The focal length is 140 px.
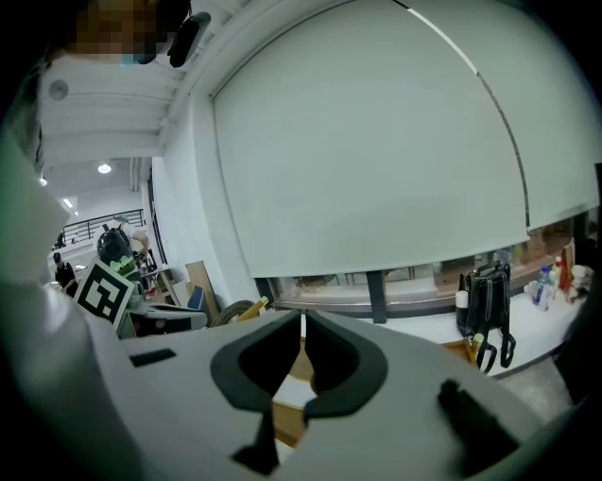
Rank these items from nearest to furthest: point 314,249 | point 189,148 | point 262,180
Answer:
point 314,249 → point 262,180 → point 189,148

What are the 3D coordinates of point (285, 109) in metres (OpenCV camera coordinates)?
(-0.090, -0.765, 0.660)

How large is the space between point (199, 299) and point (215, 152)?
1206mm

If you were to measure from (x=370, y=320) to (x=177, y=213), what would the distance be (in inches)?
82.46

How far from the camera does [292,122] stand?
2.175 feet

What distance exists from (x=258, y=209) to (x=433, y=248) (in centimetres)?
97.8

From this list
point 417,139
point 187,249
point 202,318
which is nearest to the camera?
point 202,318

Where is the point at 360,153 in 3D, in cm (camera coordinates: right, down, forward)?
(26.1, -38.5, 54.8)

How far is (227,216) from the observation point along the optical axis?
106.0 cm

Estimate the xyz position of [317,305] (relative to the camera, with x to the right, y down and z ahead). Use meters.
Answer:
(0.123, 0.502, 1.038)

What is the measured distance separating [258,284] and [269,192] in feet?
2.561

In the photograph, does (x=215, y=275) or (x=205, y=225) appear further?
(x=215, y=275)

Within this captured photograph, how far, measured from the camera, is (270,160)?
2.571ft

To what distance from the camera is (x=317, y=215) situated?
0.717 metres

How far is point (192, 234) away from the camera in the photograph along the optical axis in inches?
45.34

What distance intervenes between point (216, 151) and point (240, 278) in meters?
1.103

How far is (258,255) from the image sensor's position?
1.009m

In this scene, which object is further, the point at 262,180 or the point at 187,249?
the point at 187,249

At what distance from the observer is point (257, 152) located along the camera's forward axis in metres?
0.822

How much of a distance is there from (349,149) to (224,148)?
1.003 m

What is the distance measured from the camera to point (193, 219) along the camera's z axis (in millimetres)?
1066

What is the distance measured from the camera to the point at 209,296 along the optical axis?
115.4 centimetres

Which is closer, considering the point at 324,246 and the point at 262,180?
the point at 324,246
